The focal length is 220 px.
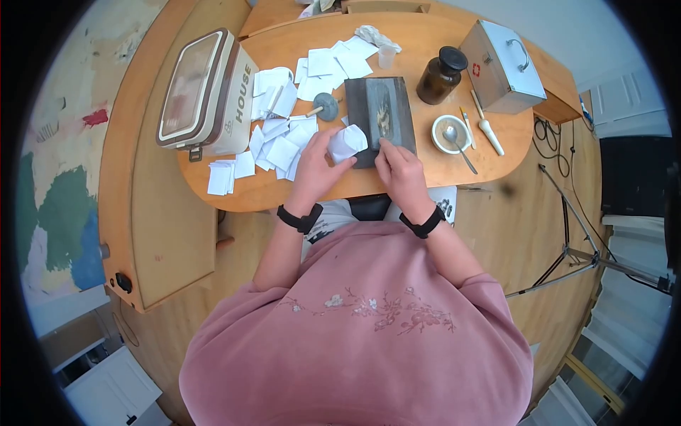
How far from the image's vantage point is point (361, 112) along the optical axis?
1.496 feet

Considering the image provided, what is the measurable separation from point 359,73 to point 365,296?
51.7cm

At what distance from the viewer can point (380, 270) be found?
38.0 centimetres

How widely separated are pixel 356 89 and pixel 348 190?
247mm

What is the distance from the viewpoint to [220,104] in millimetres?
342

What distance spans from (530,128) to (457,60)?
38.5 cm

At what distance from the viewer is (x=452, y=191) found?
0.588 meters

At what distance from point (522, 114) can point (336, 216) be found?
0.669m

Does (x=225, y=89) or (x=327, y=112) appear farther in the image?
(x=327, y=112)

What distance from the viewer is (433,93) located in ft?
1.384

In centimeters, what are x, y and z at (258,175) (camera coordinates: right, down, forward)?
(-23.5, -11.1, 52.0)

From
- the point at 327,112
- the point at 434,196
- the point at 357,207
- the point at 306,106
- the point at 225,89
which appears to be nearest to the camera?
the point at 225,89

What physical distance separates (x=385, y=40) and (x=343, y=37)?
0.390ft

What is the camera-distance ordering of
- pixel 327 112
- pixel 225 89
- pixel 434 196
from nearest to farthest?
1. pixel 225 89
2. pixel 327 112
3. pixel 434 196

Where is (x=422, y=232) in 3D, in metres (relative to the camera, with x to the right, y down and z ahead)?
(0.138, 0.027, 0.397)

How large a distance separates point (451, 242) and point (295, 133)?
41.6 cm

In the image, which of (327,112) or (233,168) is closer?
(327,112)

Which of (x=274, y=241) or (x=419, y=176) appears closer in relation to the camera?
(x=419, y=176)

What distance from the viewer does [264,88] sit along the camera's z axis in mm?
442

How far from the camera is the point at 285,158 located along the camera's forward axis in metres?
0.480

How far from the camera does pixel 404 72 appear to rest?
46.9 centimetres

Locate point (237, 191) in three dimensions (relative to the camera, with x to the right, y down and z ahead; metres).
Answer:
(-0.297, -0.069, 0.518)

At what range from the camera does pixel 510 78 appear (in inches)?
12.26
